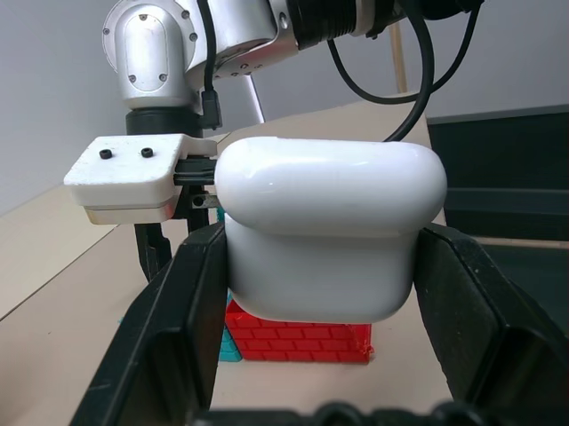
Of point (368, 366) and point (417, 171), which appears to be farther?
point (368, 366)

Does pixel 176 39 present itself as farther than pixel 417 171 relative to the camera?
Yes

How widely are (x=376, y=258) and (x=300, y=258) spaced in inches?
0.70

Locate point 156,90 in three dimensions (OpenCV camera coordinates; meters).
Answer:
(-0.077, -0.075, 0.210)

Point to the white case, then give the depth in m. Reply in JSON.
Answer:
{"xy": [330, 203], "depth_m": 0.072}

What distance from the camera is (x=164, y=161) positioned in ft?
0.537

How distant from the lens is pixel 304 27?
0.228 metres

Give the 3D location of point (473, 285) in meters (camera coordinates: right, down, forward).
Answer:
(0.035, 0.013, 0.065)

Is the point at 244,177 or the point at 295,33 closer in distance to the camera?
the point at 244,177

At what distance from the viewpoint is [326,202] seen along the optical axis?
72mm

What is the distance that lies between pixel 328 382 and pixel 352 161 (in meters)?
0.138

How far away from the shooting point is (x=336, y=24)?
0.775 ft

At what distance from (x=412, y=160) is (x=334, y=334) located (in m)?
0.128

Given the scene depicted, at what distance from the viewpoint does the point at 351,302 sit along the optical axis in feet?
0.280

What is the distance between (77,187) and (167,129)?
0.276ft

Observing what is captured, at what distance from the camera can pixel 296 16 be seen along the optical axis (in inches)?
8.82

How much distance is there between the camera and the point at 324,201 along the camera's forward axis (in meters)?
0.072

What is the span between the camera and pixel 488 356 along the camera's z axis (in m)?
0.061
